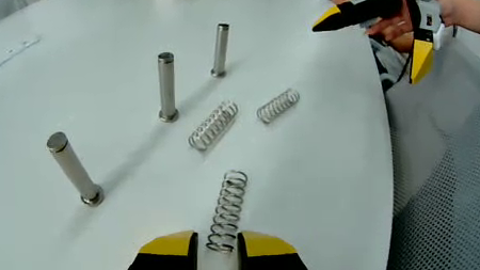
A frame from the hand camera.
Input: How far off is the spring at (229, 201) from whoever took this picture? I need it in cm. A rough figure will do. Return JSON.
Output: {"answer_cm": 14}
